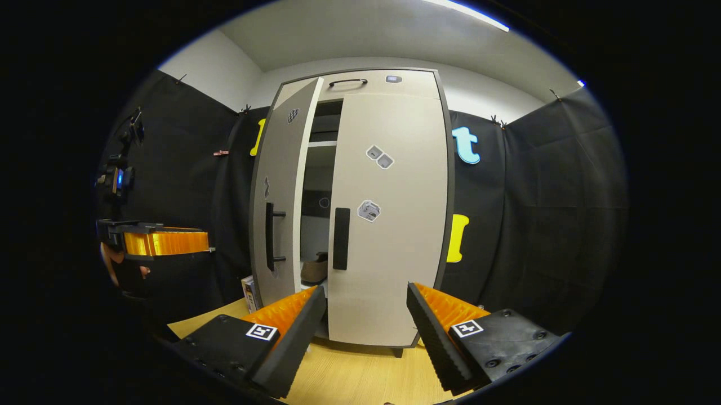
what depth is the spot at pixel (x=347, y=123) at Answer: 360 mm.
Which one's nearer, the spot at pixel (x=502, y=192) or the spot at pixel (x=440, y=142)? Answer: The spot at pixel (x=440, y=142).
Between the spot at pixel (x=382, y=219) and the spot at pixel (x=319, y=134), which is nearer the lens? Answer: The spot at pixel (x=382, y=219).
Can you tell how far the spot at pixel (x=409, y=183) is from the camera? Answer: 354 mm.
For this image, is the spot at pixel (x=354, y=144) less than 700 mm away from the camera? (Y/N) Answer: Y.
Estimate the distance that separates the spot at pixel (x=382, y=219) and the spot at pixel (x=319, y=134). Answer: 630 mm.
